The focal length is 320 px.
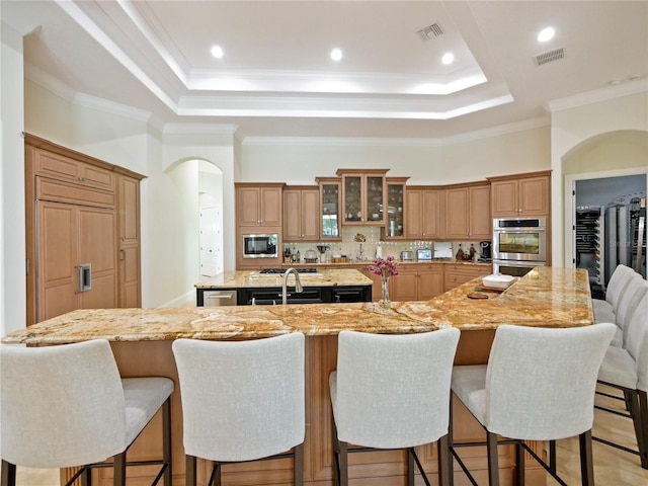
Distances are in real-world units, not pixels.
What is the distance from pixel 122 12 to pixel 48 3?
22.1 inches

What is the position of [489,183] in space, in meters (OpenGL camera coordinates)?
(2.85, 1.02, -5.48)

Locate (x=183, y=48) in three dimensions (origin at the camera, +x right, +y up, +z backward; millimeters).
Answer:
(-1727, 2401, -3926)

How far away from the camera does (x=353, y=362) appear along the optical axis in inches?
48.4

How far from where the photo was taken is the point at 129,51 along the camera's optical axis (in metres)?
3.53

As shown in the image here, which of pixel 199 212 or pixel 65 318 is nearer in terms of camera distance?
pixel 65 318

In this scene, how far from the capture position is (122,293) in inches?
171

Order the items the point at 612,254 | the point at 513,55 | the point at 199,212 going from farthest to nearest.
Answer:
the point at 199,212, the point at 612,254, the point at 513,55

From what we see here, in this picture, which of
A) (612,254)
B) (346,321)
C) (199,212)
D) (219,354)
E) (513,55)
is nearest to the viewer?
(219,354)

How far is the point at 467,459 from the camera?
1772 mm

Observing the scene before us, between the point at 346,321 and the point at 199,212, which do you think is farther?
the point at 199,212

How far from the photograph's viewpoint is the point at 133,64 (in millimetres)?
3707

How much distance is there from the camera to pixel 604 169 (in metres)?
4.66

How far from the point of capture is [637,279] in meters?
2.38

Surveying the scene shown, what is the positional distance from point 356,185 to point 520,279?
3560mm

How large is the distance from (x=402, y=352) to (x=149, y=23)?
13.4 feet

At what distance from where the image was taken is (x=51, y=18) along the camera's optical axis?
9.03ft

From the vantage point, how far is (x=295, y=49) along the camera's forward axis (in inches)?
156

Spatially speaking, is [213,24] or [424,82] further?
[424,82]

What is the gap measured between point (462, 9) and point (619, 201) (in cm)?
381

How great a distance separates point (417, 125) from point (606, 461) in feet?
15.9

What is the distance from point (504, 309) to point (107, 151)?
5223 millimetres

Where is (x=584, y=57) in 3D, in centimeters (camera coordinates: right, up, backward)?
(280, 200, -343)
